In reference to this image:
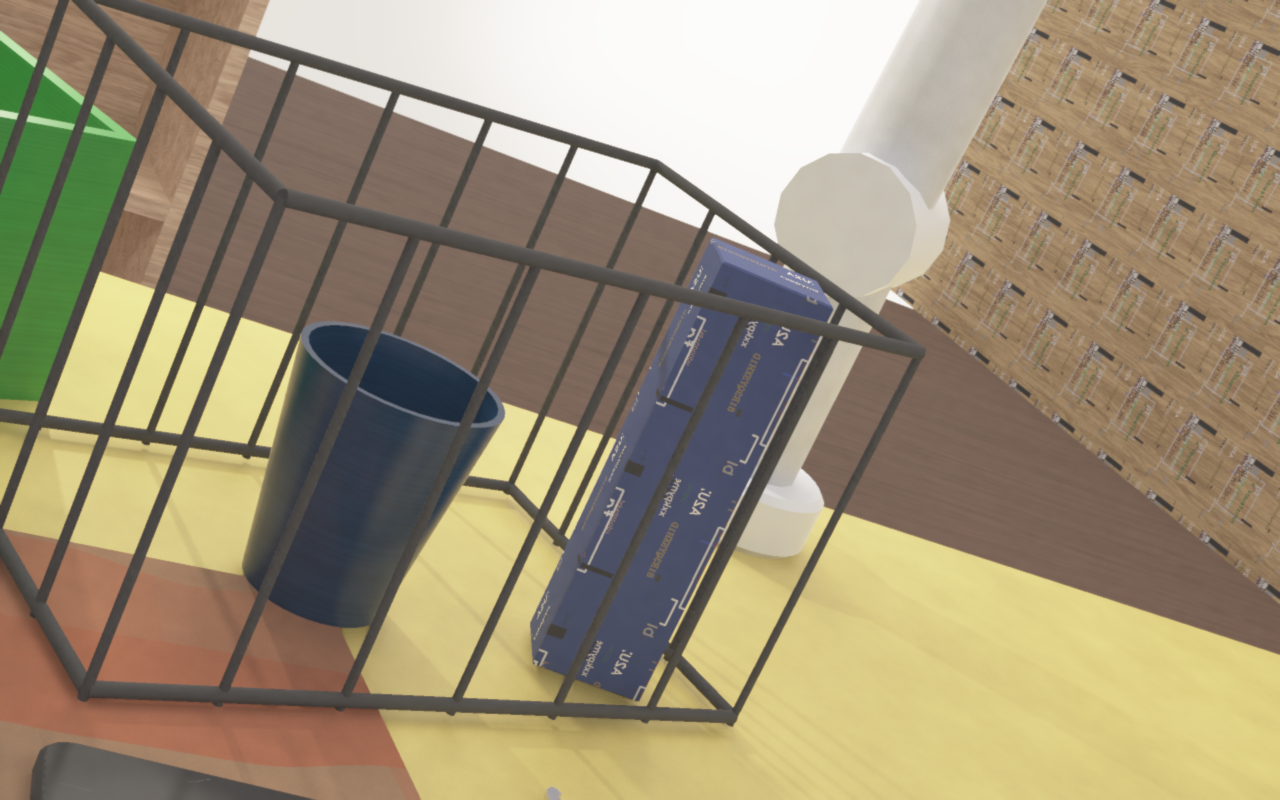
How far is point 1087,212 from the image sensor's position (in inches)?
210.52

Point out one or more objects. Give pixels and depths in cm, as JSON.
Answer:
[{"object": "box", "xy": [694, 482], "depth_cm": 75.0}]

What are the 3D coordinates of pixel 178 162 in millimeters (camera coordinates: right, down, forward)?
(-428, -220, 1775)

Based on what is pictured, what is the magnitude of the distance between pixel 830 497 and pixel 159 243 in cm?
211.2

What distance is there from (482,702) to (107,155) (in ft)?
0.872

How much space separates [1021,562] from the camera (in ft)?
12.642

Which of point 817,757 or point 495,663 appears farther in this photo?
point 817,757

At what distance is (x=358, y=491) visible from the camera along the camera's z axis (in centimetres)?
69.9

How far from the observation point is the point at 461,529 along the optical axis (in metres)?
0.873

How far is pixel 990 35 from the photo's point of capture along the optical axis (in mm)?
941

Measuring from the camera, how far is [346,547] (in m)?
0.709

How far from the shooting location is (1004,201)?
5.663 meters

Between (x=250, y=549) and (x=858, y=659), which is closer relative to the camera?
(x=250, y=549)

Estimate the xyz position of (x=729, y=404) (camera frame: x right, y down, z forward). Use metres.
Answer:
(0.035, 0.002, 0.740)

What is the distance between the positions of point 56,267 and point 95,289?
181 millimetres

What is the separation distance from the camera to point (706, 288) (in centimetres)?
73.0

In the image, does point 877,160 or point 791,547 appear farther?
point 791,547

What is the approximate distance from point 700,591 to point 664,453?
100 millimetres
